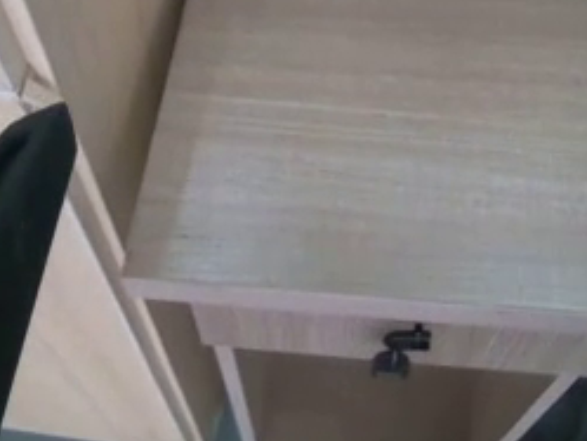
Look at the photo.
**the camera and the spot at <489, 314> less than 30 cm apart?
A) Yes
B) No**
B)

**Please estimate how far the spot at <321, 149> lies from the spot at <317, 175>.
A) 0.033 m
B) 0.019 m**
B)

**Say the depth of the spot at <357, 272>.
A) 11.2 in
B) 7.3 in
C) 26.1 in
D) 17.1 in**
D)

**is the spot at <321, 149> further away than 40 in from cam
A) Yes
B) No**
B)

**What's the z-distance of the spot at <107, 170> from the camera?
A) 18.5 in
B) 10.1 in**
A)

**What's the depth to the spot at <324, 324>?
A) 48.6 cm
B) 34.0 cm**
A)

